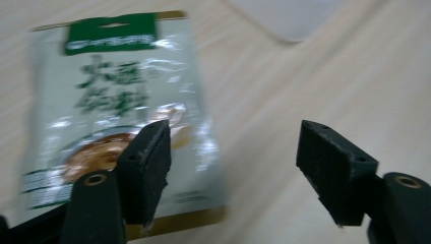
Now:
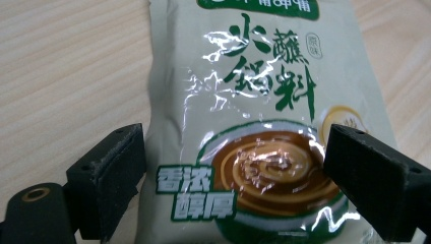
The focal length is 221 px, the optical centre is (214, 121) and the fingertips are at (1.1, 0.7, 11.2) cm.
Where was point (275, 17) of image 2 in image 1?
[124, 53]
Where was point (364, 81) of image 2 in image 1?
[191, 88]
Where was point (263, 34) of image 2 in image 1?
[111, 67]
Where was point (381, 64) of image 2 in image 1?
[210, 72]
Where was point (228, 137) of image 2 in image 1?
[73, 146]
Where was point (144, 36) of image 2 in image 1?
[26, 81]
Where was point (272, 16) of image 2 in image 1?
[121, 52]
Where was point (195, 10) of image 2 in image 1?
[59, 58]
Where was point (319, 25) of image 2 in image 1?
[160, 53]
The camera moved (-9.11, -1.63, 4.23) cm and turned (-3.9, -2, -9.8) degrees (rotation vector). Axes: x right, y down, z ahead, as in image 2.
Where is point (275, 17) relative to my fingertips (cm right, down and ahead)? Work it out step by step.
Match in image 1: (124, 53)
Lens distortion: small
With the camera's turn undone = (124, 53) rotated by (3.9, 2, 9.8) degrees = (145, 23)
Parallax in x = 145 - 275 = -130 px
Pixels from centre = 145 - 214 = -69 px
Depth = (focal length · move right - pixels from centre · move ahead) / parallax = (221 · (-9.11) - (-69) · 4.23) / (-130) = (-2013.31 - (-291.87)) / (-130) = -1721.44 / (-130) = 13.2 cm
Right of the camera = (x - centre x) · depth / focal length = (275 - 214) · 13.2 / 221 = 3.6 cm
Down from the camera = (y - centre y) · depth / focal length = (17 - 121) · 13.2 / 221 = -6.2 cm
Offset = (right, down, depth) - fingertips = (3.6, -6.2, 13.2) - (1.1, 0.7, 11.2) = (2.5, -6.9, 2.0) cm
Would the fingertips close on that exact spot? no
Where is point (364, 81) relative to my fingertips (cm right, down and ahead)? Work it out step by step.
Match in image 1: (191, 88)
Lens distortion: small
With the camera's turn undone = (191, 88) rotated by (3.9, 2, 9.8) degrees = (206, 70)
Parallax in x = 206 - 364 = -158 px
Pixels from centre = 206 - 214 = -8 px
Depth = (focal length · move right - pixels from centre · move ahead) / parallax = (221 · (-9.11) - (-8) · 4.23) / (-158) = (-2013.31 - (-33.84)) / (-158) = -1979.47 / (-158) = 12.5 cm
Right of the camera = (x - centre x) · depth / focal length = (364 - 214) · 12.5 / 221 = 8.5 cm
Down from the camera = (y - centre y) · depth / focal length = (81 - 121) · 12.5 / 221 = -2.3 cm
Offset = (right, down, depth) - fingertips = (8.5, -2.3, 12.5) - (1.1, 0.7, 11.2) = (7.4, -3.0, 1.3) cm
Would the fingertips close on that exact spot? no
